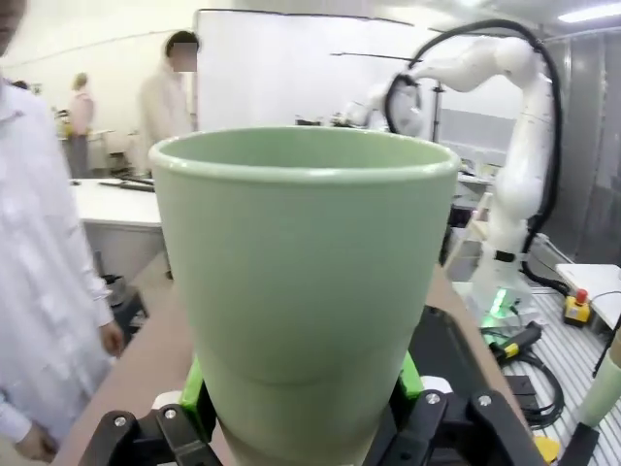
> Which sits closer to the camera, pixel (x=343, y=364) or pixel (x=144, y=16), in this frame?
Going with pixel (x=343, y=364).
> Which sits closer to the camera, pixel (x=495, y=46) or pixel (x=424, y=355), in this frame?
Going with pixel (x=424, y=355).
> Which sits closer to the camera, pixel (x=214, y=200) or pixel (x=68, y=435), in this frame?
Going with pixel (x=214, y=200).
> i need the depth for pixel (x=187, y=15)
That's 293 centimeters.
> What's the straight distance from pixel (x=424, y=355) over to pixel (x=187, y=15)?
My estimate is 372 centimeters.
